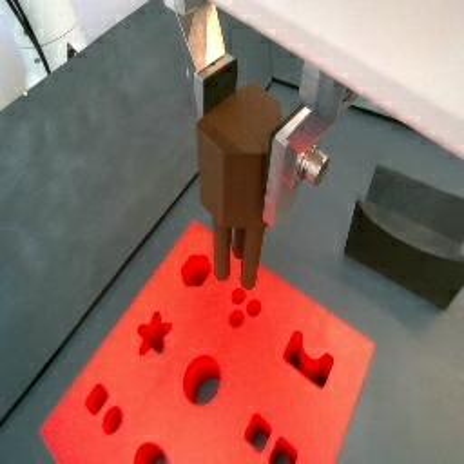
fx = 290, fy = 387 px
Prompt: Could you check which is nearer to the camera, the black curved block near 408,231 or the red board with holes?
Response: the red board with holes

